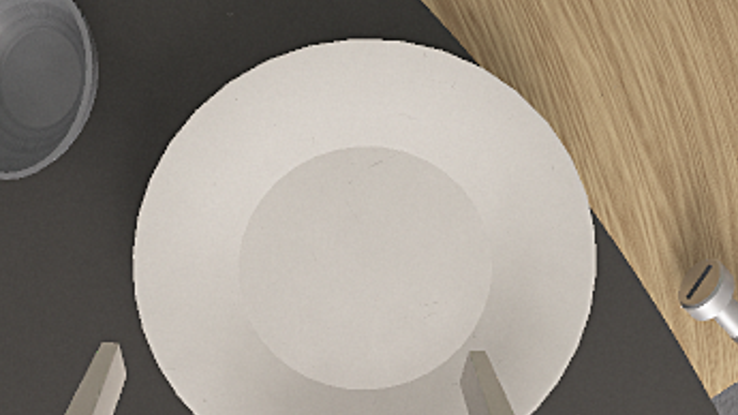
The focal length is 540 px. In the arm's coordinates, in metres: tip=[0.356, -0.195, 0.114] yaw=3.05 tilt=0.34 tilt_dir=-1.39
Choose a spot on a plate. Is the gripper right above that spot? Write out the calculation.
Plate: pixel (362, 257)
Where the gripper would land: (322, 247)
Offset right in the image ≈ 0.018 m
Offset up in the image ≈ -0.004 m
Image right, in the arm's axes = (cos(yaw), sin(yaw)) = (cos(3.05), sin(3.05)) = (-0.996, 0.091)
Image up, in the arm's axes = (-sin(yaw), cos(yaw)) = (-0.091, -0.996)
Move = offset right × image right + offset up × image up = 0.018 × (-0.996, 0.091) + (-0.004) × (-0.091, -0.996) = (-0.018, 0.006) m
Goal = tip + move = (0.356, -0.195) + (-0.018, 0.006) = (0.338, -0.189) m
Length of the move = √((-0.018)² + 0.006²) = 0.019 m
Lined up (within 0.02 m)? 0.019 < 0.02, so yes
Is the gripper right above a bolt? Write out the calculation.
Bolt: pixel (711, 298)
Where the gripper would land: (322, 247)
Offset right in the image ≈ 0.191 m
Offset up in the image ≈ -0.018 m
Image right, in the arm's axes = (cos(yaw), sin(yaw)) = (cos(3.05), sin(3.05)) = (-0.996, 0.091)
Image up, in the arm's axes = (-sin(yaw), cos(yaw)) = (-0.091, -0.996)
Move = offset right × image right + offset up × image up = 0.191 × (-0.996, 0.091) + (-0.018) × (-0.091, -0.996) = (-0.189, 0.035) m
Goal = tip + move = (0.356, -0.195) + (-0.189, 0.035) = (0.167, -0.160) m
Length of the move = √((-0.189)² + 0.035²) = 0.192 m
Lined up (within 0.02 m)? 0.192 ≥ 0.02, so no
